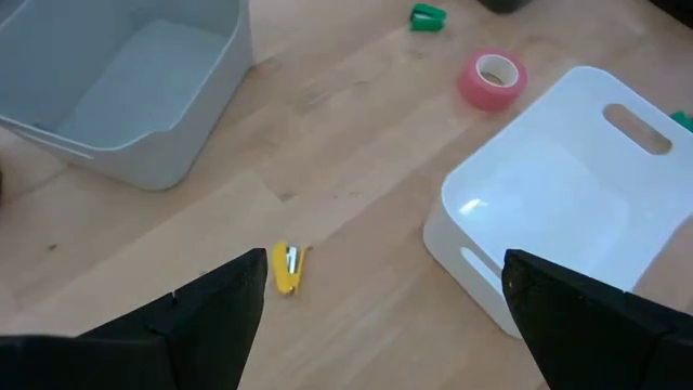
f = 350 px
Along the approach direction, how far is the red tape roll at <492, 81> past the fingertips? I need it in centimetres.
28 cm.
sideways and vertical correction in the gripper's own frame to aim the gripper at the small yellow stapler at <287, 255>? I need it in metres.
Left by 0.06 m, down by 0.08 m.
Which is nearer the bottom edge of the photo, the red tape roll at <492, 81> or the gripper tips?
The gripper tips.
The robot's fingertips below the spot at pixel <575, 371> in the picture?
No.
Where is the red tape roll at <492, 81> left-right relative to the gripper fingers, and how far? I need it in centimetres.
Right by 14 cm.
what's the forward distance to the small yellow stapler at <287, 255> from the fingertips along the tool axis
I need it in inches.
5 in.
